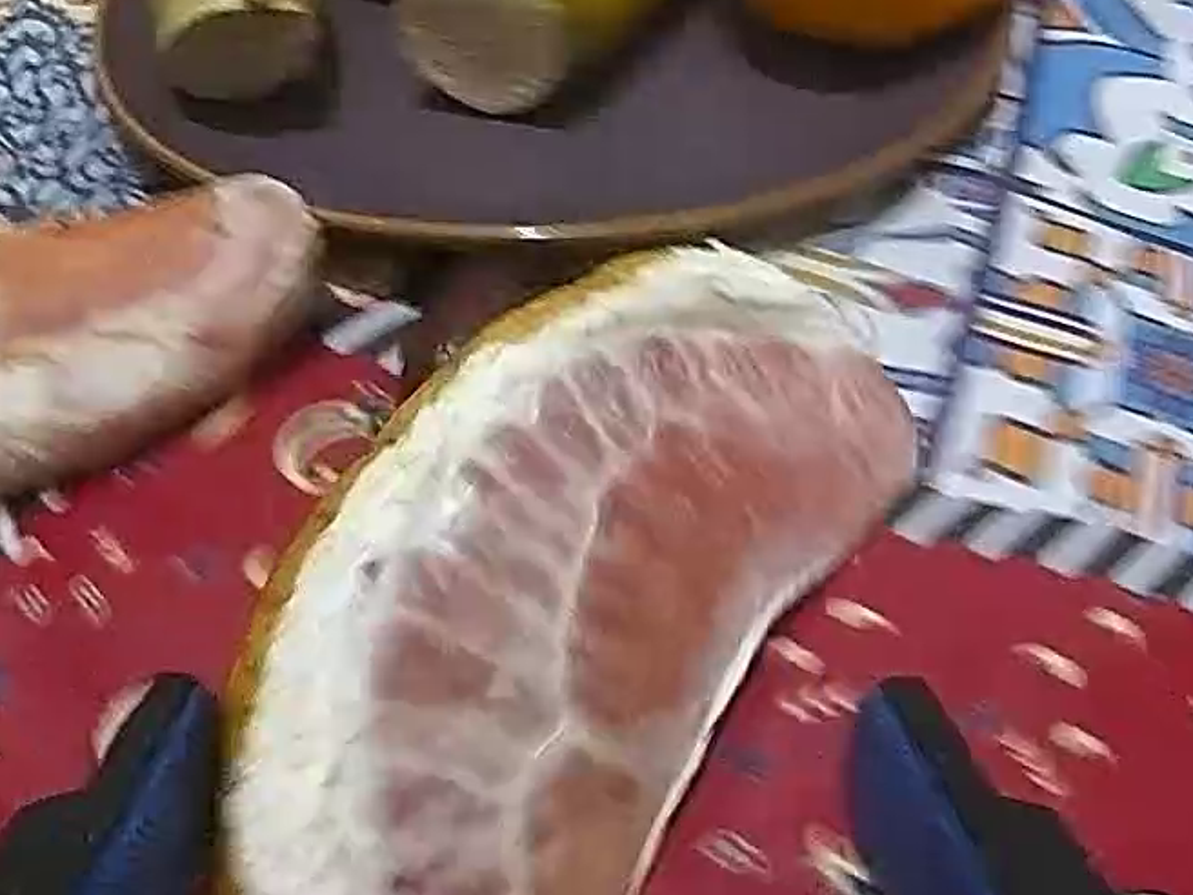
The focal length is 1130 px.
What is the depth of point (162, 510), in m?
0.151
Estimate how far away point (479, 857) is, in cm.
10.4
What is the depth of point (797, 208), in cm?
16.7
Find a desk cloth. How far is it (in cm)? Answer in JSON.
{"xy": [1112, 673], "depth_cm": 12.5}
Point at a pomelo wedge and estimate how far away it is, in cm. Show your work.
Pixel: (548, 673)
Endpoints: (308, 541), (699, 763)
Span in pixels = √((699 - 308)² + (763 - 541)²) = 450 px
True span ≈ 4.9 cm
Depth = focal length × true span / span in pixels = 1130 × 4.9 / 450 = 12.3 cm
